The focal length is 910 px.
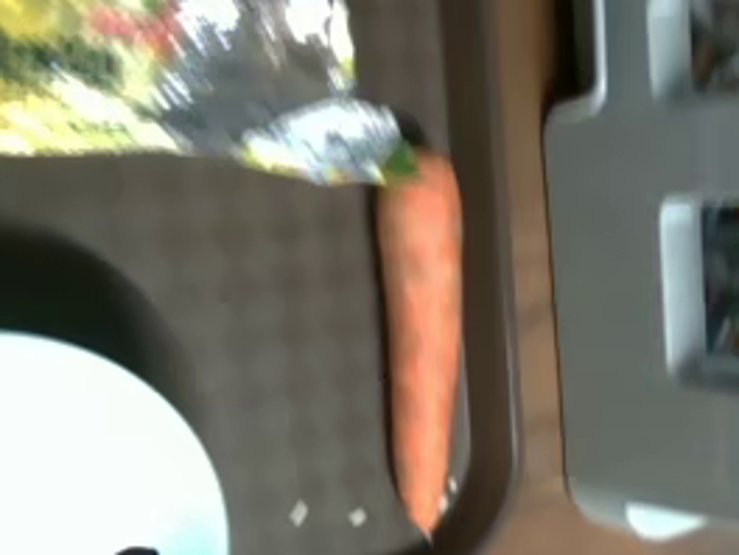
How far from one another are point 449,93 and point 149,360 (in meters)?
0.136

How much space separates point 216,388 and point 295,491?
0.045 metres

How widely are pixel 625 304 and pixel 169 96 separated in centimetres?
16.9

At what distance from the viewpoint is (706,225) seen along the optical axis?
295mm

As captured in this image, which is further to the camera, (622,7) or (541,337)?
(541,337)

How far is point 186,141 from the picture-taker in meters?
0.279

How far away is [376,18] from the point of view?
309mm

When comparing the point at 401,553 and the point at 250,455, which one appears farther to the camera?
the point at 401,553

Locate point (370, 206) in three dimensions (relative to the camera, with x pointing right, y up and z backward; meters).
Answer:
(0.001, 0.024, -0.312)

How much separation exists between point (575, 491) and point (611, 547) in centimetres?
3.9

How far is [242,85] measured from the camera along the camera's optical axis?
28.5 cm

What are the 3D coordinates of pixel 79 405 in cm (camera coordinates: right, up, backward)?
(-8.0, -3.6, -26.6)

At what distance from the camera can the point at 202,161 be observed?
0.940 ft

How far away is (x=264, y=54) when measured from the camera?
0.287 metres

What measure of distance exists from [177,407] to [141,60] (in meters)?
0.104

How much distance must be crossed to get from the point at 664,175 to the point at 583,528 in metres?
0.157

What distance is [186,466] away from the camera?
24.9 centimetres

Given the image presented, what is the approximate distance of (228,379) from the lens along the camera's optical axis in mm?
294

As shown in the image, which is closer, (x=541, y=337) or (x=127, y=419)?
(x=127, y=419)

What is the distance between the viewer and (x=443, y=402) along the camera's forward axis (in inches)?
12.14

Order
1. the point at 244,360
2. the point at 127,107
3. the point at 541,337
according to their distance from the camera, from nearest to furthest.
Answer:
the point at 127,107 → the point at 244,360 → the point at 541,337

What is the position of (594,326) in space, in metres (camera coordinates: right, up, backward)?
(0.085, -0.018, -0.336)

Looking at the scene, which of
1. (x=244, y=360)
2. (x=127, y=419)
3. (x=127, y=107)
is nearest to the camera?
(x=127, y=419)
